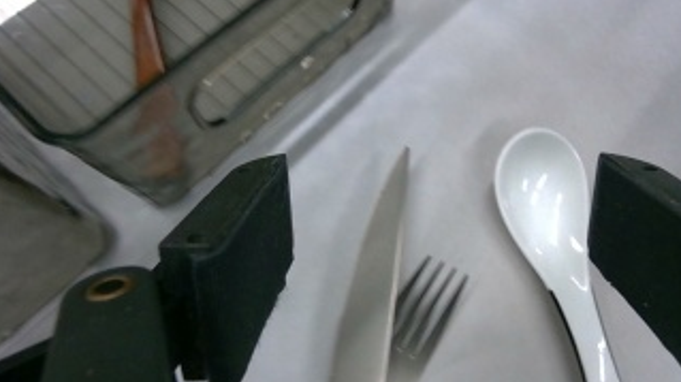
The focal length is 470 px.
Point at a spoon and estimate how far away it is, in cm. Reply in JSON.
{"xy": [539, 178], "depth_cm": 21.3}
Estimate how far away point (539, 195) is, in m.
0.214
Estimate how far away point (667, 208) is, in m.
0.078
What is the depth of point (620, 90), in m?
0.243
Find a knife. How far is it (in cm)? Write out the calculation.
Location: (366, 323)
Edges: (354, 274), (396, 281)
Size in the image = √((396 - 354)² + (281 - 274)²) = 43 px
Real size ≈ 1.7 cm
Distance from the camera = focal length · real size / size in the image = 470 · 1.7 / 43 = 18.6 cm
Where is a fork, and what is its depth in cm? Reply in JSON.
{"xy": [425, 306], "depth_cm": 19.1}
